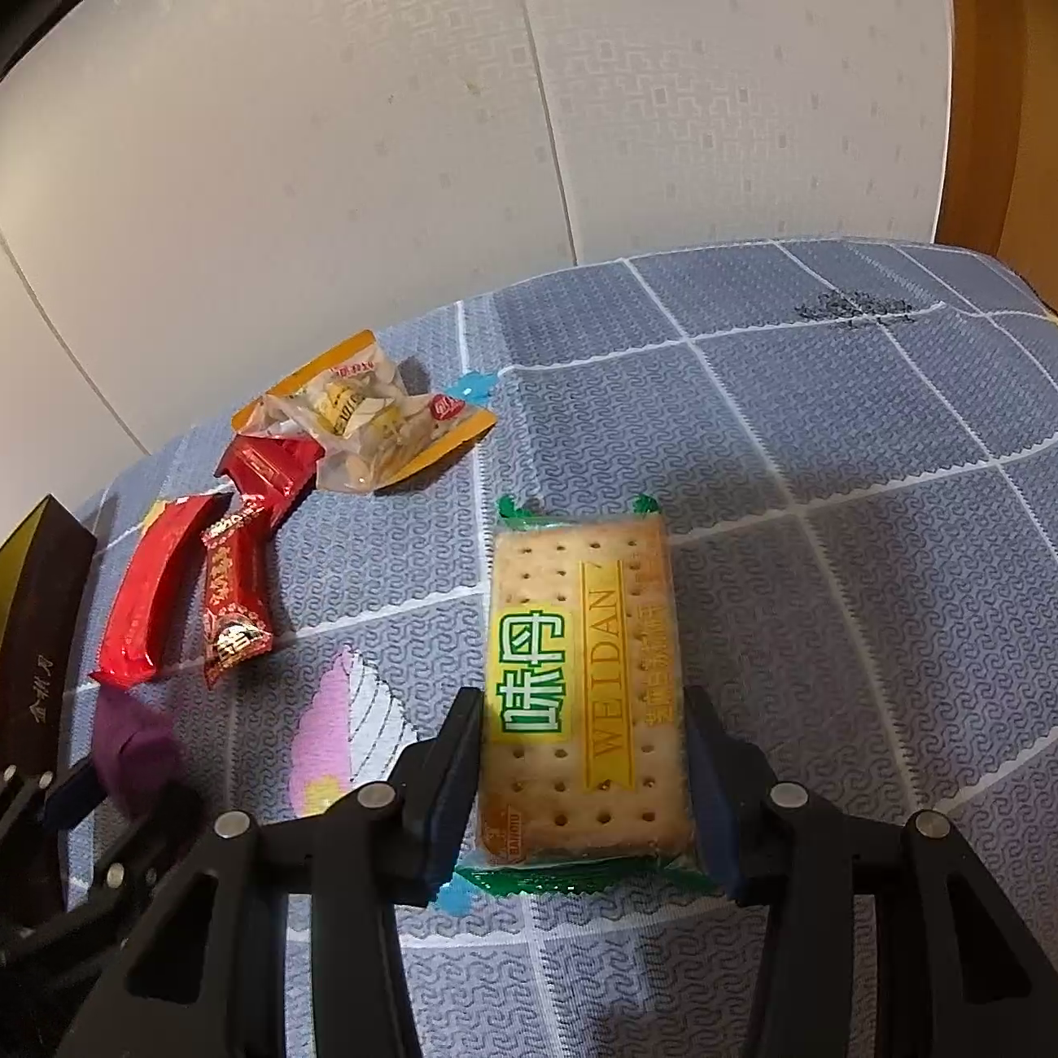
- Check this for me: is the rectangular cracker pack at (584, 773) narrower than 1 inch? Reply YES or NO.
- NO
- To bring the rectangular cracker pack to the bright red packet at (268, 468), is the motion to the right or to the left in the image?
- left
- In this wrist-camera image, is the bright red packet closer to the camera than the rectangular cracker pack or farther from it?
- farther
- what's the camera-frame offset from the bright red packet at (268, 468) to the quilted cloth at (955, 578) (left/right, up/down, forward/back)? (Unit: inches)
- right: 10 inches, down: 2 inches and back: 2 inches
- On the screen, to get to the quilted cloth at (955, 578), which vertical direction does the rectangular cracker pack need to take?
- up
